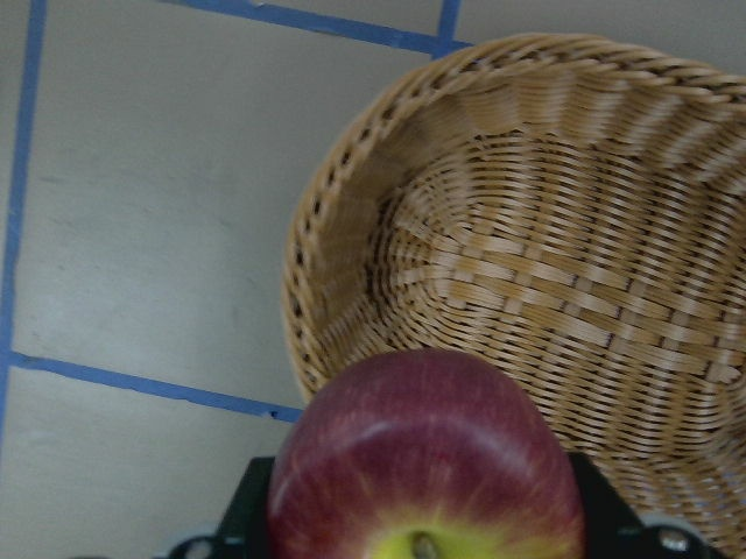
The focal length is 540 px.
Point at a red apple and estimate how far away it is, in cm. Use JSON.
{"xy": [421, 454], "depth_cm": 11.1}
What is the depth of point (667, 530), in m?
0.106
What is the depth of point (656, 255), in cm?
31.4
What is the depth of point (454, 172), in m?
0.313
